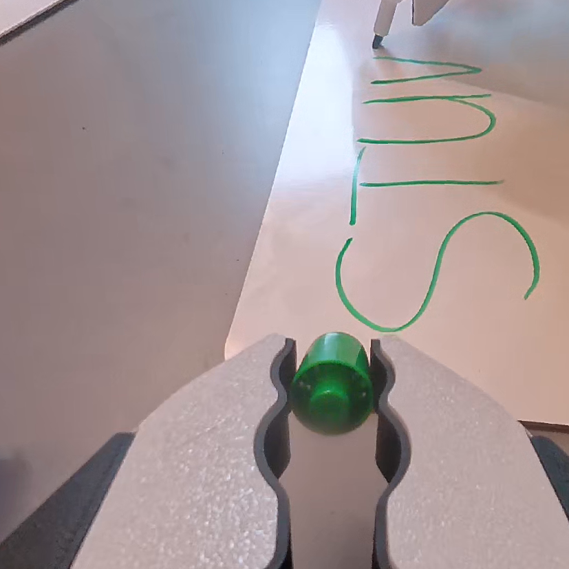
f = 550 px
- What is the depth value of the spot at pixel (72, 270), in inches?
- 10.0 inches
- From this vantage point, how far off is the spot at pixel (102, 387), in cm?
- 21.5 centimeters
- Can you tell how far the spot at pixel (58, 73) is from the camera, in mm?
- 353 millimeters
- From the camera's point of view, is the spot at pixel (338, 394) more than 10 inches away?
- No
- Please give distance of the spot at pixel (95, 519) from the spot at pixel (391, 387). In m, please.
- 0.056 meters
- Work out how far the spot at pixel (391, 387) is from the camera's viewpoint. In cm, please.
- 10.3 centimeters
